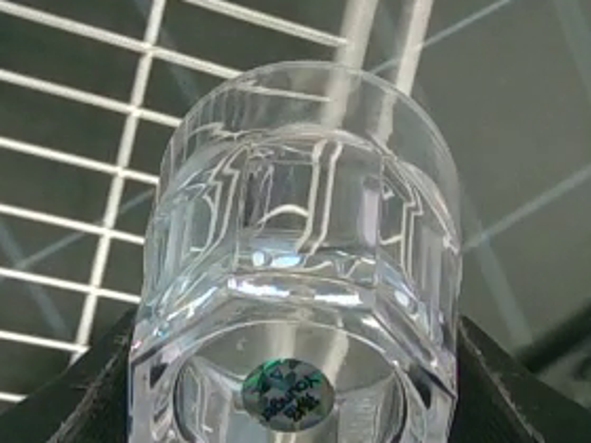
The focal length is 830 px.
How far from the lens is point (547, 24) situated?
45.1 centimetres

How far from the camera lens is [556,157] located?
1.515 feet

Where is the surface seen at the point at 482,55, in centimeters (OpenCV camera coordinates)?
(10.0, -8.8, 44.2)

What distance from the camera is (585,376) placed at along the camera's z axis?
476 mm

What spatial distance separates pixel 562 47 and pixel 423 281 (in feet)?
1.195

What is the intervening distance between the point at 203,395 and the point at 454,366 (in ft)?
0.125

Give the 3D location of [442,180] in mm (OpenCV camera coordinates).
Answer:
(27, -8, 151)

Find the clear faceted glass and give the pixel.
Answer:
(296, 254)

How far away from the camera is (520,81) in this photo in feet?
1.477

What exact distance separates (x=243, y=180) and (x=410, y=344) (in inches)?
1.46

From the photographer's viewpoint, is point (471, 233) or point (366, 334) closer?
point (366, 334)

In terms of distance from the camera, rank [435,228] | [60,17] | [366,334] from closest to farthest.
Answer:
[366,334], [435,228], [60,17]

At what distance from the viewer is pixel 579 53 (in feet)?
1.504

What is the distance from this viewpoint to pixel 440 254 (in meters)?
0.139

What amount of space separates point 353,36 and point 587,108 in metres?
0.170

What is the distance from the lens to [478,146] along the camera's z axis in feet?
1.468

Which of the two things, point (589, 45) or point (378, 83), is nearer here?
point (378, 83)

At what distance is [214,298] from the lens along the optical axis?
0.114 meters
